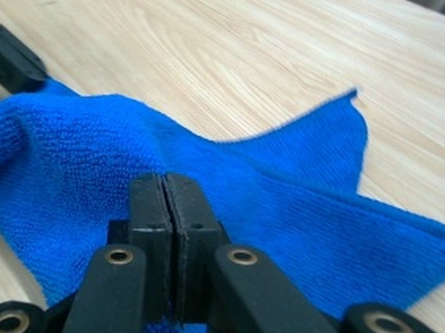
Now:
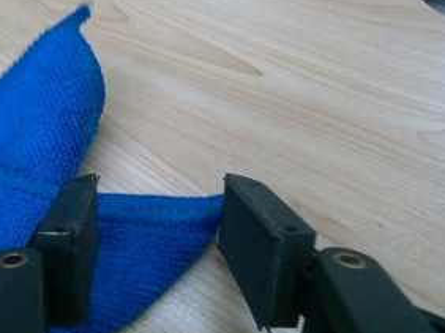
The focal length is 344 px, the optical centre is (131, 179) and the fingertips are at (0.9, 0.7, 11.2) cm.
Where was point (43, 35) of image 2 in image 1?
[328, 102]
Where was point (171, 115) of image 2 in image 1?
[407, 181]
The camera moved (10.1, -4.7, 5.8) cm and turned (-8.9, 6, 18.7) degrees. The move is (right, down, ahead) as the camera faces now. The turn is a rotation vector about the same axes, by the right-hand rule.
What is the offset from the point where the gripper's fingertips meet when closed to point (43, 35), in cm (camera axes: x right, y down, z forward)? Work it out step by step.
Same point in image 1: (328, 102)
Lens distortion: small
Without the rotation = (328, 102) rotated by (8.9, -6, -18.7) degrees = (250, -6)
Parallax in x = 250 - 43 = 207 px
Pixels from centre = 250 - 131 = 119 px
Depth = (focal length * move right - pixels from centre * move ahead) / parallax = (344 * 10.1 - 119 * 5.8) / 207 = (3474.4 - 690.2) / 207 = 2784.2 / 207 = 13.5 cm
Right of the camera = (x - centre x) * depth / focal length = (43 - 131) * 13.5 / 344 = -3.5 cm
Down from the camera = (y - centre y) * depth / focal length = (35 - 179) * 13.5 / 344 = -5.7 cm
Offset = (right, down, depth) - fingertips = (-3.5, -5.7, 13.5) - (0.9, 0.7, 11.2) = (-4.4, -6.4, 2.3) cm
Would the fingertips close on that exact spot? no
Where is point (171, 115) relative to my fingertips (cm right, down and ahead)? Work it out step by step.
Same point in image 1: (407, 181)
Lens distortion: small
Without the rotation = (407, 181) rotated by (8.9, -6, -18.7) degrees = (338, 50)
Parallax in x = 338 - 171 = 167 px
Pixels from centre = 338 - 131 = 207 px
Depth = (focal length * move right - pixels from centre * move ahead) / parallax = (344 * 10.1 - 207 * 5.8) / 167 = (3474.4 - 1200.6) / 167 = 2273.8 / 167 = 13.6 cm
Right of the camera = (x - centre x) * depth / focal length = (171 - 131) * 13.6 / 344 = 1.6 cm
Down from the camera = (y - centre y) * depth / focal length = (115 - 179) * 13.6 / 344 = -2.5 cm
Offset = (right, down, depth) - fingertips = (1.6, -2.5, 13.6) - (0.9, 0.7, 11.2) = (0.7, -3.2, 2.4) cm
Would the fingertips close on that exact spot? no
